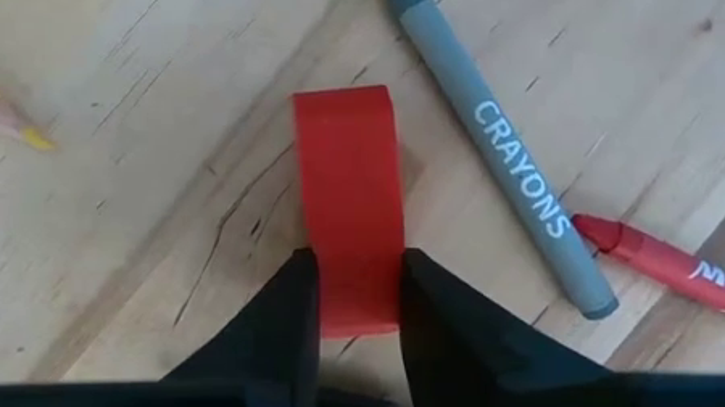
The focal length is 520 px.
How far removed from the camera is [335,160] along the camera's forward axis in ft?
0.314

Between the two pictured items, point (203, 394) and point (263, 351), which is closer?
point (203, 394)

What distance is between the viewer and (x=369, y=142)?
0.315ft

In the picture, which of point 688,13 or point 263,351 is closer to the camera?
point 263,351

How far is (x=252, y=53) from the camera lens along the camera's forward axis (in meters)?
0.098

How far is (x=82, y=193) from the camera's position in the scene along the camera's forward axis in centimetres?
9.6

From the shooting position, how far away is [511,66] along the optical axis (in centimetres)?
10.5

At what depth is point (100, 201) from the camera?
9.7cm

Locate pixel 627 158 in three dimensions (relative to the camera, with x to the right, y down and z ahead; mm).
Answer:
(53, -9, 109)

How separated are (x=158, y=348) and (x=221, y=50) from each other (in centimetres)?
6.0

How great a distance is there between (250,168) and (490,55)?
2.05 inches

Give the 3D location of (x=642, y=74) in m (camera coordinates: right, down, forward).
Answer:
(0.055, -0.026, 0.109)

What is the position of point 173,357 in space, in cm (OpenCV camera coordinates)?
(-3.8, 3.1, 10.1)

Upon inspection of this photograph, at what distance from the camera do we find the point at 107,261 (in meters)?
0.098

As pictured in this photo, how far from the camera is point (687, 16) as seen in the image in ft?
0.357

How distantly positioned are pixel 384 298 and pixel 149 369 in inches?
1.91

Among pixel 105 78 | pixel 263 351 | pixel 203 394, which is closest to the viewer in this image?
pixel 203 394

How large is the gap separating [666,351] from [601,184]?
0.122 feet

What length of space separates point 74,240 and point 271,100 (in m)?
0.047

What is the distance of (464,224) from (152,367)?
0.223 ft

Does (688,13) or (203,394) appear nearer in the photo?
(203,394)

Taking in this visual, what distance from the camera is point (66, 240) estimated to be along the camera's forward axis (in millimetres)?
97

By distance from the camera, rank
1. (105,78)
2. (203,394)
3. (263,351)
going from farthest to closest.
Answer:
(105,78)
(263,351)
(203,394)
